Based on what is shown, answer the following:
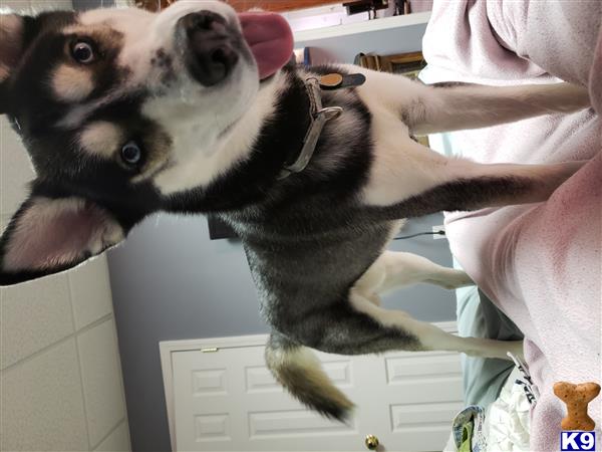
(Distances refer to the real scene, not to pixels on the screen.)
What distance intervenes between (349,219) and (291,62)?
37cm

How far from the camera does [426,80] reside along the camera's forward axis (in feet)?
5.63

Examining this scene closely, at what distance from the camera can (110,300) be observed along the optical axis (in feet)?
12.3

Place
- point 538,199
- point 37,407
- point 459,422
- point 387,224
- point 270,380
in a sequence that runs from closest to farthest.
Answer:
point 538,199 → point 387,224 → point 459,422 → point 37,407 → point 270,380

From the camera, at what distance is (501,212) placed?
3.98 feet

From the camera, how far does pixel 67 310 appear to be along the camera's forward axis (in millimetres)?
3248

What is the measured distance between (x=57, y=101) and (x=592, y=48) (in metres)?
0.82

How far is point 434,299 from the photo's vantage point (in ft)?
10.7

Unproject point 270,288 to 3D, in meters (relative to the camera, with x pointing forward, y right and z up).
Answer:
(1.43, -0.08, -0.17)

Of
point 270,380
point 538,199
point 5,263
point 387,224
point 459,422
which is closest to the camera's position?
point 5,263

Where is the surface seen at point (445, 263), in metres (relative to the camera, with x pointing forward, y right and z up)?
(3.17, 0.86, -0.22)

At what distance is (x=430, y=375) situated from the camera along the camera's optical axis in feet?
10.9

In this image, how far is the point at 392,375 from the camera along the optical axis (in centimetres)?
331

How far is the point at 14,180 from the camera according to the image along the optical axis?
276 cm

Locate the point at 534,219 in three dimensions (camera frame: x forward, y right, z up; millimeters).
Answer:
(914, 401, 11)

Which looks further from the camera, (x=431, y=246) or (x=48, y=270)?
(x=431, y=246)

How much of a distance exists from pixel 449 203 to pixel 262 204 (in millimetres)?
374

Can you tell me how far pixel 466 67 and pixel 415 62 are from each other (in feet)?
6.73

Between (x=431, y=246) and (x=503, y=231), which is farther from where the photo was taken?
(x=431, y=246)

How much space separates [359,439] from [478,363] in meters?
1.85

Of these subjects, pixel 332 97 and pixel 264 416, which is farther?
pixel 264 416

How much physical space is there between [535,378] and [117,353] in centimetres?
323

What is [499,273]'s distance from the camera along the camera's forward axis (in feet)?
3.58
